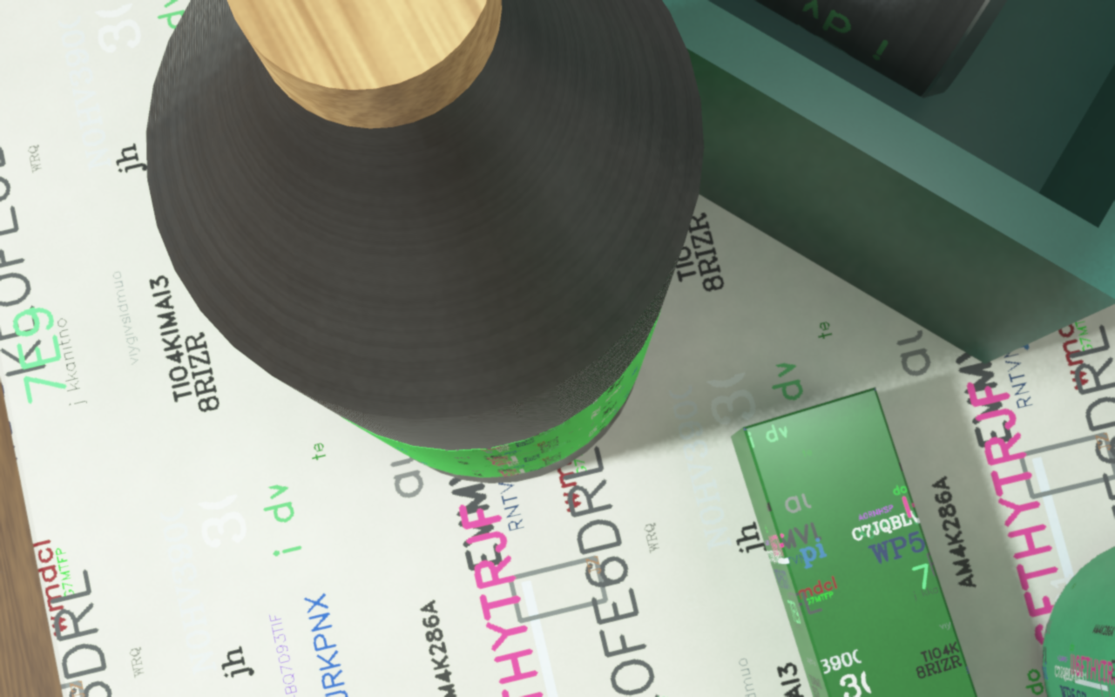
The point at (472, 483) is at a depth of 479 mm.
From the look of it, the point at (704, 656) is 472 mm from the camera.
In the real scene, the point at (115, 222) and the point at (399, 619) are separated by 148 mm, point to point.
The point at (473, 464) has a depth from the camera of 377 mm.
